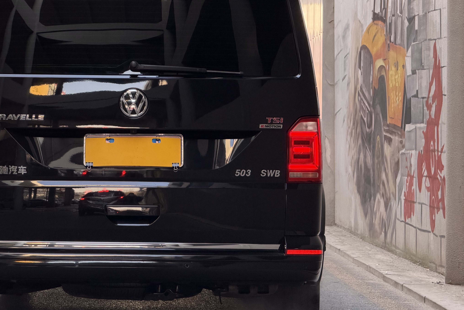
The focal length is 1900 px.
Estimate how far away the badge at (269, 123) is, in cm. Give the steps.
Endpoints: (259, 124), (283, 124)
Physical size ≈ 10.8 cm
Apparent size = 283 - 259 = 24 px
Depth = focal length · physical size / apparent size = 1900 · 10.8 / 24 = 855.0 cm
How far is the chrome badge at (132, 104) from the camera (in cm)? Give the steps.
Endpoints: (133, 88), (133, 117)
Physical size ≈ 13.4 cm
Apparent size = 117 - 88 = 29 px
Depth = focal length · physical size / apparent size = 1900 · 13.4 / 29 = 877.9 cm
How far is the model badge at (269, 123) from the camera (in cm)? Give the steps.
Endpoints: (259, 124), (283, 124)
Physical size ≈ 10.8 cm
Apparent size = 283 - 259 = 24 px
Depth = focal length · physical size / apparent size = 1900 · 10.8 / 24 = 855.0 cm
